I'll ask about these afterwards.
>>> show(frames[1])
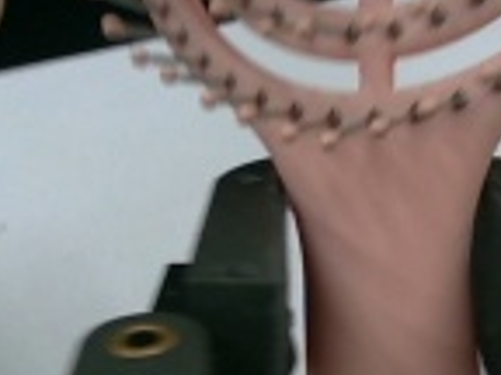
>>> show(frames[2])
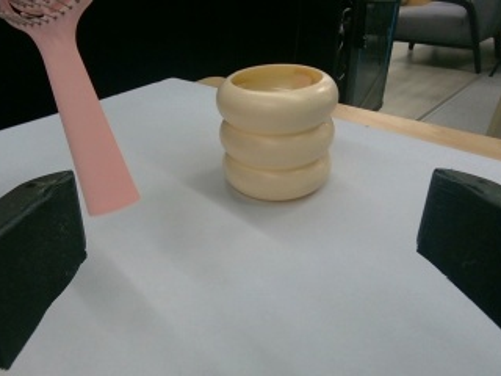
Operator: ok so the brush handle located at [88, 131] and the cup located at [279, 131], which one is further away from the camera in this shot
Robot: The more distant is the cup.
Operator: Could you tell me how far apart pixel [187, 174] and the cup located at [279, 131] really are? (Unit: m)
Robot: ~0.127 m
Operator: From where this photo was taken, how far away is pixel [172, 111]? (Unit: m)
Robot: About 0.507 m.
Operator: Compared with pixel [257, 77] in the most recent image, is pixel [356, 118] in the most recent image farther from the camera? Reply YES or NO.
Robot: YES.
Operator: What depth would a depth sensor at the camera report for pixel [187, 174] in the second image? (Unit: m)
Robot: Roughly 0.355 m.
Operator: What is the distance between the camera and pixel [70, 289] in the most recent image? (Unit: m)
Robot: 0.231 m or so.
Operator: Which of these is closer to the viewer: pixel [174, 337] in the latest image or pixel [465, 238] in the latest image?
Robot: Pixel [465, 238] in the latest image is closest.
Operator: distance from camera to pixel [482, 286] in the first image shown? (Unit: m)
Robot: 0.095 m from the camera.
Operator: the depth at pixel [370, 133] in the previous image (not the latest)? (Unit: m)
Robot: Its depth is about 0.099 m.
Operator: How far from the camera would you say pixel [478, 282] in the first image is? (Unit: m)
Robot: Maybe 0.096 m.
